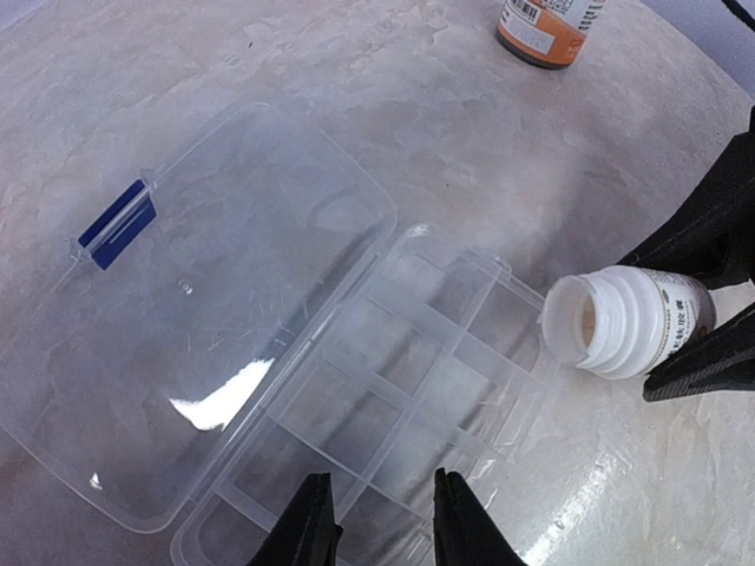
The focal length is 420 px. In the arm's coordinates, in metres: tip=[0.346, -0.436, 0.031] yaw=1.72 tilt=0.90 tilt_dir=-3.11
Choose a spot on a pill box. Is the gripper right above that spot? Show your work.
Pill box: at (389, 389)
Where the gripper would land: (372, 485)
Error right in the image ≈ 0.006 m
Error up in the image ≈ 0.031 m
Image right, in the arm's axes = (cos(yaw), sin(yaw)) = (cos(1.72), sin(1.72)) = (-0.149, 0.989)
Image up, in the arm's axes = (-sin(yaw), cos(yaw)) = (-0.989, -0.149)
Move = error right * image right + error up * image up = 0.006 * (-0.149, 0.989) + 0.031 * (-0.989, -0.149) = (-0.032, 0.001) m
Goal = tip + move = (0.346, -0.436) + (-0.032, 0.001) = (0.314, -0.435) m
Length of the move = sqrt((-0.032)^2 + 0.001^2) = 0.032 m
Lined up (within 0.02 m)? 0.032 >= 0.02, so no
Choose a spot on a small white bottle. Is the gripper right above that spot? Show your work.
Small white bottle: at (625, 321)
Where the gripper would land: (372, 485)
Error right in the image ≈ 0.062 m
Error up in the image ≈ 0.037 m
Image right, in the arm's axes = (cos(yaw), sin(yaw)) = (cos(1.72), sin(1.72)) = (-0.149, 0.989)
Image up, in the arm's axes = (-sin(yaw), cos(yaw)) = (-0.989, -0.149)
Move = error right * image right + error up * image up = 0.062 * (-0.149, 0.989) + 0.037 * (-0.989, -0.149) = (-0.046, 0.056) m
Goal = tip + move = (0.346, -0.436) + (-0.046, 0.056) = (0.300, -0.380) m
Length of the move = sqrt((-0.046)^2 + 0.056^2) = 0.072 m
Lined up (within 0.02 m)? 0.072 >= 0.02, so no
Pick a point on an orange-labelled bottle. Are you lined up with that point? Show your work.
Orange-labelled bottle: at (545, 21)
Where the gripper would land: (372, 485)
Error right in the image ≈ 0.093 m
Error up in the image ≈ 0.210 m
Image right, in the arm's axes = (cos(yaw), sin(yaw)) = (cos(1.72), sin(1.72)) = (-0.149, 0.989)
Image up, in the arm's axes = (-sin(yaw), cos(yaw)) = (-0.989, -0.149)
Move = error right * image right + error up * image up = 0.093 * (-0.149, 0.989) + 0.210 * (-0.989, -0.149) = (-0.222, 0.061) m
Goal = tip + move = (0.346, -0.436) + (-0.222, 0.061) = (0.124, -0.375) m
Length of the move = sqrt((-0.222)^2 + 0.061^2) = 0.230 m
Lined up (within 0.02 m)? 0.230 >= 0.02, so no
